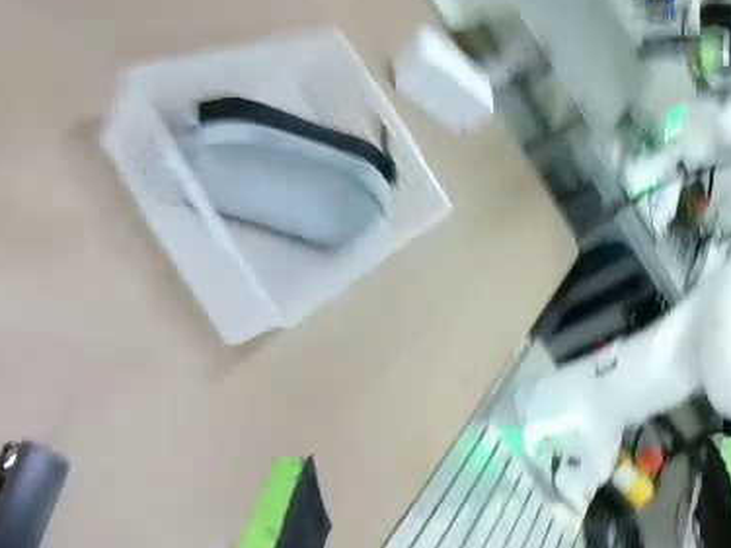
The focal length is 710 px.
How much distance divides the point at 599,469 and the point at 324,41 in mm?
716

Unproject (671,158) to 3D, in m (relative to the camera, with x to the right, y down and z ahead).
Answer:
(0.898, -0.340, 1.930)

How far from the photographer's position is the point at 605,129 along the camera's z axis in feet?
6.368

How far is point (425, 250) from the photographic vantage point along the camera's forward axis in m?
0.761

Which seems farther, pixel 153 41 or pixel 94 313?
pixel 153 41

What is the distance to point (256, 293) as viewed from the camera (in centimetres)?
47.8

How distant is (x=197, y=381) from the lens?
49.4 centimetres

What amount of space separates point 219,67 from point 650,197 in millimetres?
1596

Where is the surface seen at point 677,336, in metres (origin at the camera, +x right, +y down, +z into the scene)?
(0.413, 0.086, 0.876)

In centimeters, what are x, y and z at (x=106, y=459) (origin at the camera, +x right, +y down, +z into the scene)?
(-16.6, 11.6, 41.9)

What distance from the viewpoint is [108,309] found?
466 millimetres

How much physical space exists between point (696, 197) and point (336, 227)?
1.973 meters

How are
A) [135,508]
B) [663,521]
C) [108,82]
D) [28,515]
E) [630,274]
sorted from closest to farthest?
1. [28,515]
2. [135,508]
3. [108,82]
4. [663,521]
5. [630,274]

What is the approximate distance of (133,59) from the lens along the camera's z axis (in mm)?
568

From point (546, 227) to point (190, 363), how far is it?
664mm

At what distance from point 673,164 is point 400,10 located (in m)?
1.265

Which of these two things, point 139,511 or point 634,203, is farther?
point 634,203

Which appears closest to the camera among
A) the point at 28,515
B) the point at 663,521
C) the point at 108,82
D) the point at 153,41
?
the point at 28,515

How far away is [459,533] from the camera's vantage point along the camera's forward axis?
0.819 meters

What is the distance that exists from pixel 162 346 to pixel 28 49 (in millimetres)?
252

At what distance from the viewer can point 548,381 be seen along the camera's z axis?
0.997 meters

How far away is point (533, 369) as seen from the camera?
1071 mm

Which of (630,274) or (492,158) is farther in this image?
(630,274)
